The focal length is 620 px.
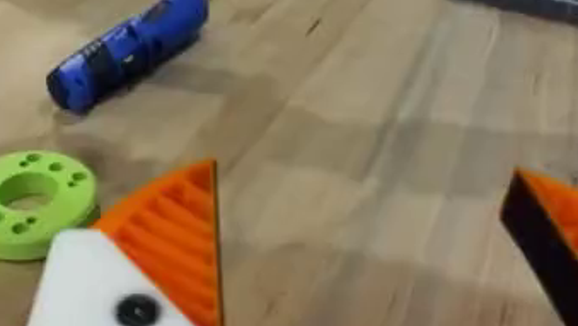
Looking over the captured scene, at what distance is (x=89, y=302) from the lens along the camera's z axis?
140 millimetres

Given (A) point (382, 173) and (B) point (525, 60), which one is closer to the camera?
(A) point (382, 173)

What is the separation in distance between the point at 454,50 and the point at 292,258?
0.371m

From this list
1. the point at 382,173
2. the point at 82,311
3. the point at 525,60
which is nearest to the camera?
the point at 82,311

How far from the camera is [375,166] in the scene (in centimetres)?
49.2

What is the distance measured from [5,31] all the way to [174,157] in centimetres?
25.9

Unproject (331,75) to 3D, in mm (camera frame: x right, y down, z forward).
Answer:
(39, -83, 599)

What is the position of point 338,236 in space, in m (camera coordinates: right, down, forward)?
(0.032, 0.049, 0.422)

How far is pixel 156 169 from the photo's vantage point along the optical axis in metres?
0.449

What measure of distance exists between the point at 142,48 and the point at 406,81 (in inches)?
9.91

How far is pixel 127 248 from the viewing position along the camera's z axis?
6.35 inches

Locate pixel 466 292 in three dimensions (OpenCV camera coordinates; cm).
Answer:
(10.8, 8.0, 39.9)

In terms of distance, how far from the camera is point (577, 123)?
1.919 feet

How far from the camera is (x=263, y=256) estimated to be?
0.396m

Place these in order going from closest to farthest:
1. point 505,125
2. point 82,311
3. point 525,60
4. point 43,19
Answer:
point 82,311
point 505,125
point 43,19
point 525,60

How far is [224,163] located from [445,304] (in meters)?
0.185

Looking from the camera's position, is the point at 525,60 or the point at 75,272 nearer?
the point at 75,272

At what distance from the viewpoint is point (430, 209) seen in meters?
0.459

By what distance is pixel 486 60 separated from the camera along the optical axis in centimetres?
66.6

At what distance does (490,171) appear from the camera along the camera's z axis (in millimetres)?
506

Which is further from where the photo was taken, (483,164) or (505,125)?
(505,125)

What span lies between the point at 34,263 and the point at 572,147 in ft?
1.436

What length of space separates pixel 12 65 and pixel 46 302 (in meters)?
0.459
